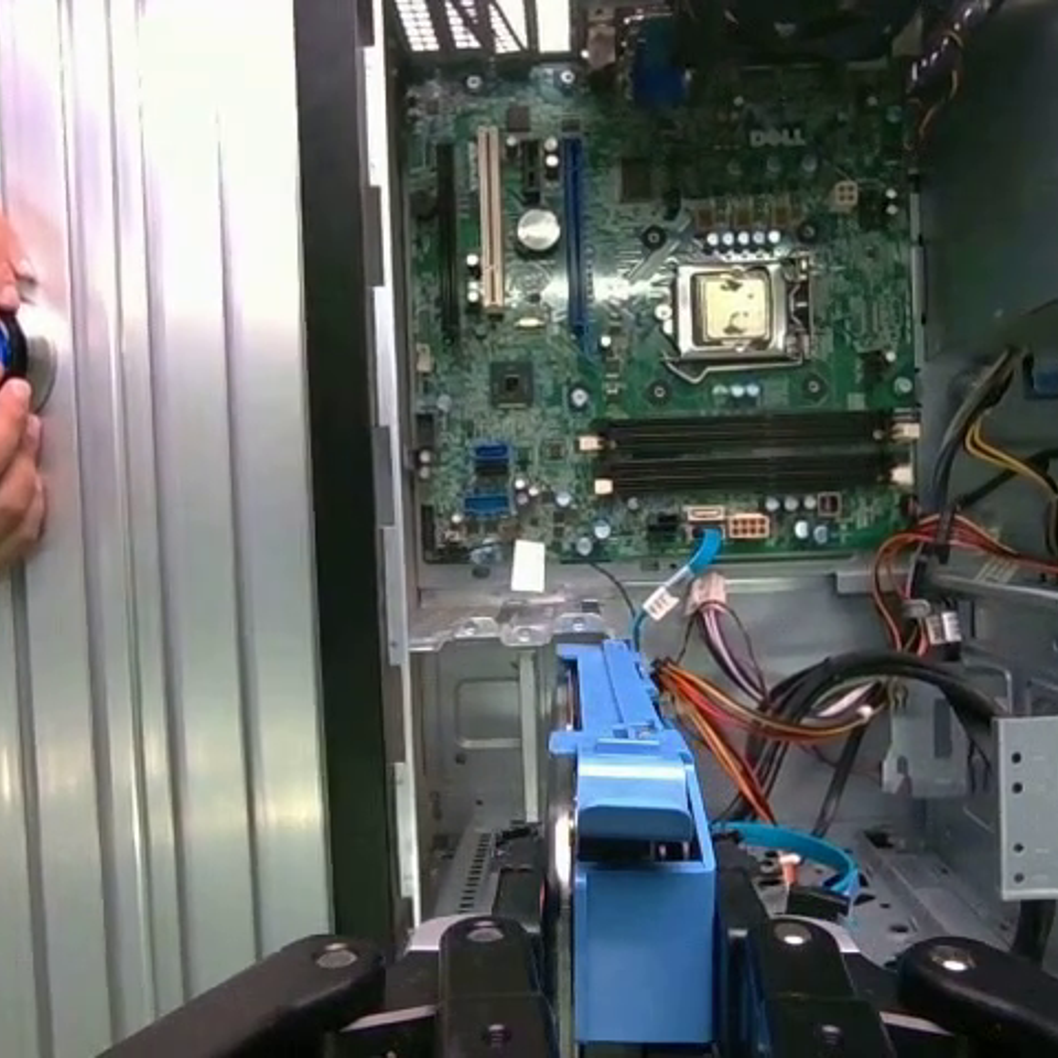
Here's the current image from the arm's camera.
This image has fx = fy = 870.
Hey, how wide's the motherboard? Reply in plain English.
It's about 9.8 inches across.
I'd like the distance from the camera to the motherboard. Reply in plain English.
It's roughly 16.8 inches from the lens.
